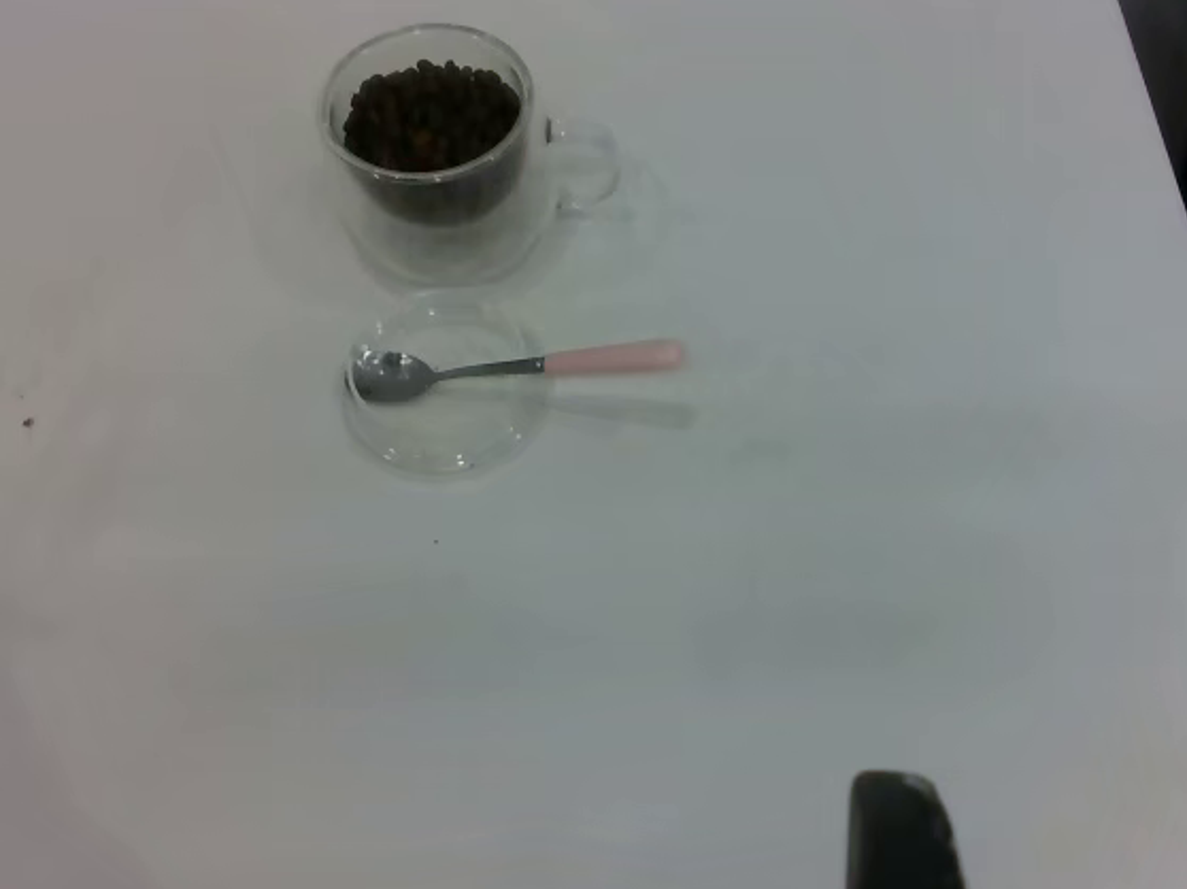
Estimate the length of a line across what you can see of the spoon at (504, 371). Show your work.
True size ≈ 14.0 cm
Endpoints: (352, 377), (681, 365)
Size in the image = √((681 - 352)² + (377 - 365)²) = 329 px
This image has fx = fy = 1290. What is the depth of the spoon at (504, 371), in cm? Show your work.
Depth = focal length · true size / size in the image = 1290 · 14.0 / 329 = 54.9 cm
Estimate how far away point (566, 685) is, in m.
0.487
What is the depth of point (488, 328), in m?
0.566
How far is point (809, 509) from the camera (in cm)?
52.3
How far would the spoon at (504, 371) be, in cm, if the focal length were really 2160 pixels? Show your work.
Depth = focal length · true size / size in the image = 2160 · 14.0 / 329 = 91.9 cm
